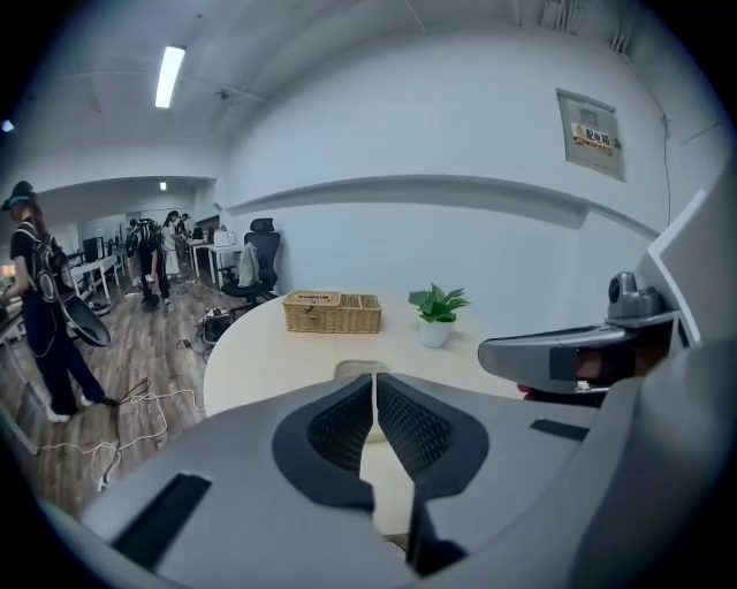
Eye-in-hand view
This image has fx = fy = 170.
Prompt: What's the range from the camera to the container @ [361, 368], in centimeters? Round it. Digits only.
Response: 35

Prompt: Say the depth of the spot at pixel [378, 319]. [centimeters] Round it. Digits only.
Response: 54

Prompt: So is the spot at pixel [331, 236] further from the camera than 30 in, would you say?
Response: yes

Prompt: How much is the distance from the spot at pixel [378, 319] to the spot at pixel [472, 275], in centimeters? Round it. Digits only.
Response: 86

